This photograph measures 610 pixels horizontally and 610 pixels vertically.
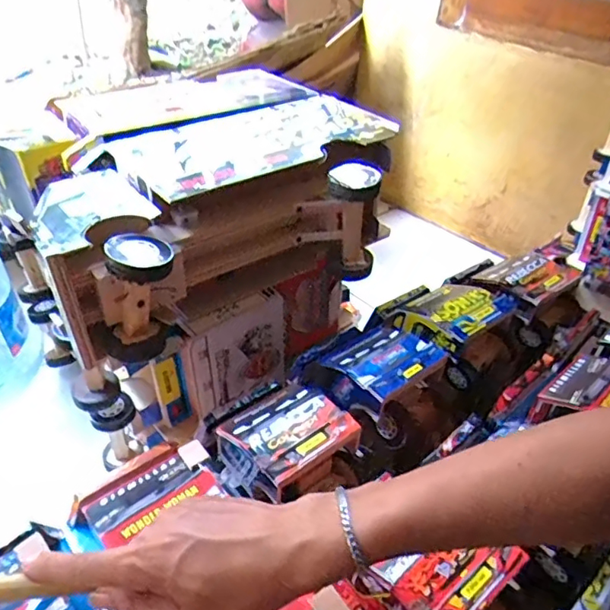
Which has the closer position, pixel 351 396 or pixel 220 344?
pixel 351 396

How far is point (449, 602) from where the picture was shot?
38.9 centimetres

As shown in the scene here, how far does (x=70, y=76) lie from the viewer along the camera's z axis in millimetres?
2251

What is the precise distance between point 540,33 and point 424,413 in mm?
762

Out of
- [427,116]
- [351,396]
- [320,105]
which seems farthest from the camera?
[427,116]

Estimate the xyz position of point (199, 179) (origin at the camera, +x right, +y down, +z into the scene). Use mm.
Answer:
(-110, -131, 563)

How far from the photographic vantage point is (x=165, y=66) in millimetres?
2424

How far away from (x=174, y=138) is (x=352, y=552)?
51.7 centimetres

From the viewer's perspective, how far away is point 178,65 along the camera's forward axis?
2462 mm

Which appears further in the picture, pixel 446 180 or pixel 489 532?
pixel 446 180

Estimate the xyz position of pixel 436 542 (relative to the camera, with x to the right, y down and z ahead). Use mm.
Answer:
(77, 140, 317)

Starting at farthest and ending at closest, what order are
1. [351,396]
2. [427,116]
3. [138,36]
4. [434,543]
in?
[138,36]
[427,116]
[351,396]
[434,543]

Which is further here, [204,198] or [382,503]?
[204,198]

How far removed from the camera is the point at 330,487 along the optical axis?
0.513 meters

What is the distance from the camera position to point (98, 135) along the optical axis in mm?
647

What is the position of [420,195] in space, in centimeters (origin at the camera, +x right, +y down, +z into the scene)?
(30.1, -28.5, 140.4)

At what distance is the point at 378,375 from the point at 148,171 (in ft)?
1.091

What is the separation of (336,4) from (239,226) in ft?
3.198

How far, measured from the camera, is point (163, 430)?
0.702m

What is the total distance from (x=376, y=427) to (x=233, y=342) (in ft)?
0.668

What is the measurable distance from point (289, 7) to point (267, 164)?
37.57 inches

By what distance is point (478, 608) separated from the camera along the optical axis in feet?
1.266

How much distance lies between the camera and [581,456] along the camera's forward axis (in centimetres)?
31.6
